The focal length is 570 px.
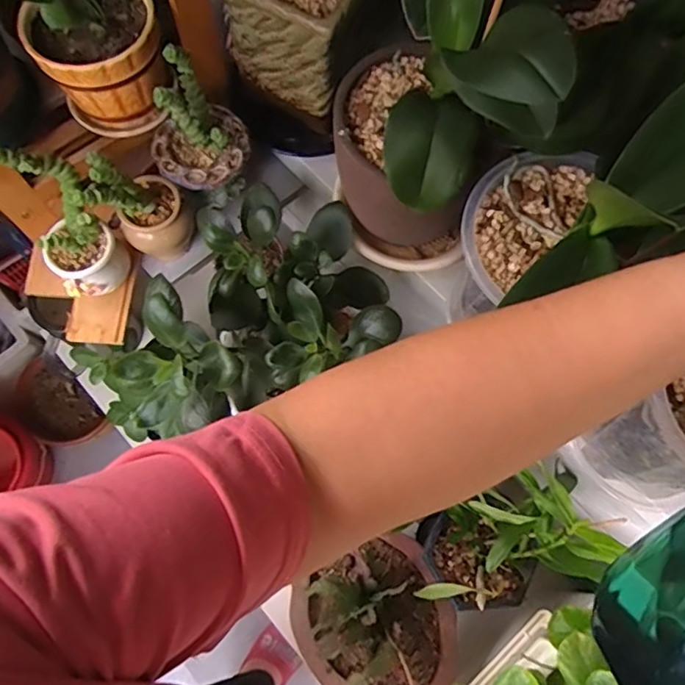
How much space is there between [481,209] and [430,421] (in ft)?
0.704

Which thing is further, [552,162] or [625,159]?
[552,162]

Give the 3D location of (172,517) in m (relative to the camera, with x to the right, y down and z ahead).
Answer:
(-0.061, 0.063, 0.202)

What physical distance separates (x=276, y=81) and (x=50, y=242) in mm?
261

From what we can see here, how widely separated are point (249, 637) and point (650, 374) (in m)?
1.158

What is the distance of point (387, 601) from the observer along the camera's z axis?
2.593ft

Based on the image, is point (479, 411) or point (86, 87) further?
point (86, 87)

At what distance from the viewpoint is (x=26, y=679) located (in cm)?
15.1

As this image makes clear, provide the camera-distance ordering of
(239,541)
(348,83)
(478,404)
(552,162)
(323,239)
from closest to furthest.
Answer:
1. (239,541)
2. (478,404)
3. (552,162)
4. (348,83)
5. (323,239)

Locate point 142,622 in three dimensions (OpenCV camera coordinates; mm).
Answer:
(-66, 92, 186)

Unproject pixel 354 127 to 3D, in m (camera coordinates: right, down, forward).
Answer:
(0.010, -0.169, 0.446)

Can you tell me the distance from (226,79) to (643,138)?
0.420 meters

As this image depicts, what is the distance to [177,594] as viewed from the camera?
195 mm

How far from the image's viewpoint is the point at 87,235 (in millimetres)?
523

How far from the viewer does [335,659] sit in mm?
768

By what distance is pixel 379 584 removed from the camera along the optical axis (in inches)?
30.00

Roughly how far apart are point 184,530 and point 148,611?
2.7cm

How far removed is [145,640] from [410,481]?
4.67 inches

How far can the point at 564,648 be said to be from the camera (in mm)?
590

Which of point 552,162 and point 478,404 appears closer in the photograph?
point 478,404

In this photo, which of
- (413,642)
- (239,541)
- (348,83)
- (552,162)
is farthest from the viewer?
(413,642)

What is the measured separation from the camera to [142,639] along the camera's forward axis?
18.6 centimetres

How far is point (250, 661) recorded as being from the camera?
1.137 metres
